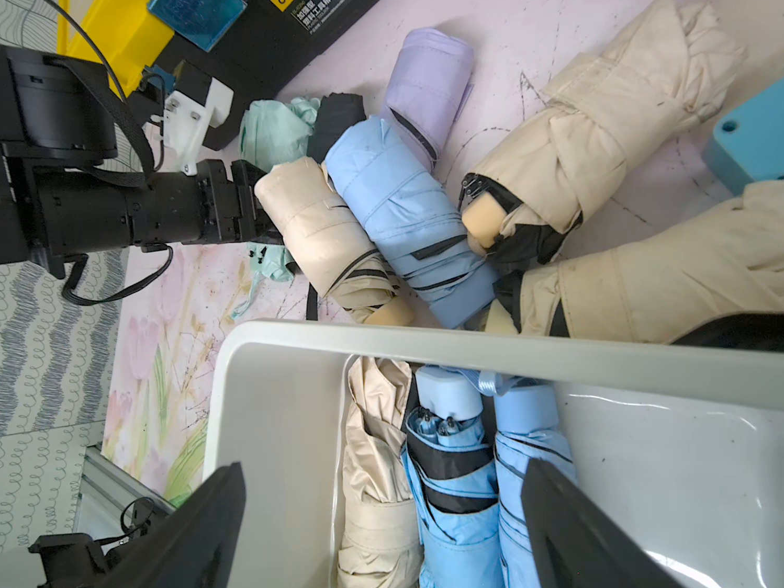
If the end effector wanted to touch the beige umbrella seen at (630, 96), how should it shift along each of its own axes (cm)? Reply in plain English. -> 13.5 cm to the right, 8.7 cm up and 15.1 cm forward, relative to the hand.
